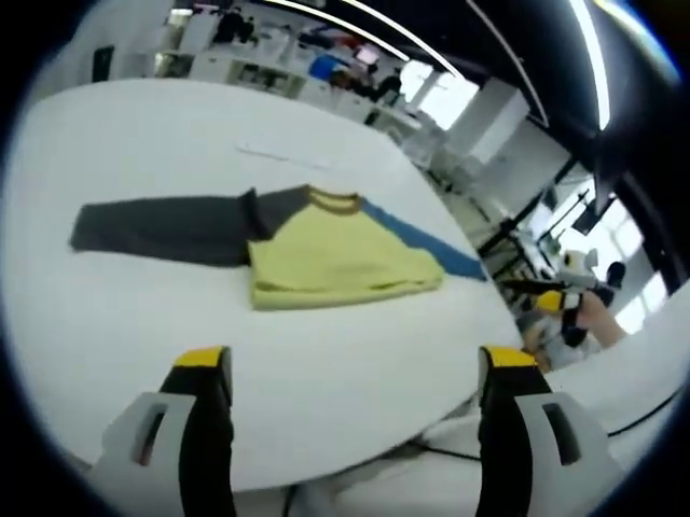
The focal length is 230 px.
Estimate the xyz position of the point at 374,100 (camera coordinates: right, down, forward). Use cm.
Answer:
(23.5, -175.5, 222.0)

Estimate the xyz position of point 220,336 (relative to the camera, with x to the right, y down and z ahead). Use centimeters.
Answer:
(-14.2, 8.9, 20.2)

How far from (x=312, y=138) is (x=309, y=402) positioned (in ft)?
2.24

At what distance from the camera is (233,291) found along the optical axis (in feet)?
0.80

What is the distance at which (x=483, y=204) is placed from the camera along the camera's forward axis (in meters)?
4.18

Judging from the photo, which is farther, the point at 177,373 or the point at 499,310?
the point at 499,310

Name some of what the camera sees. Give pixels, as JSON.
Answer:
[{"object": "large white table", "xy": [141, 323]}, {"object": "tabletop", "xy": [162, 355]}]

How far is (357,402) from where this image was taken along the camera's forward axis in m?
0.23

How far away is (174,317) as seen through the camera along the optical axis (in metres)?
0.18

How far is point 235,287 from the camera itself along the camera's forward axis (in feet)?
0.81

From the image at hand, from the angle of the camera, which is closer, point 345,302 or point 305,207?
point 345,302

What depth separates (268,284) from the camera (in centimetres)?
25.1

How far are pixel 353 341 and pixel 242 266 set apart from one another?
0.572 feet

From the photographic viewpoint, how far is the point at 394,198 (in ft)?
2.06

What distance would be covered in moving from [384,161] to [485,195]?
4.34 metres

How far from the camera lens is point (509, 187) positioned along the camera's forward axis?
3696 mm

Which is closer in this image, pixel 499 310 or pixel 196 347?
pixel 196 347

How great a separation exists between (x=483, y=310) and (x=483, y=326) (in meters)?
0.06
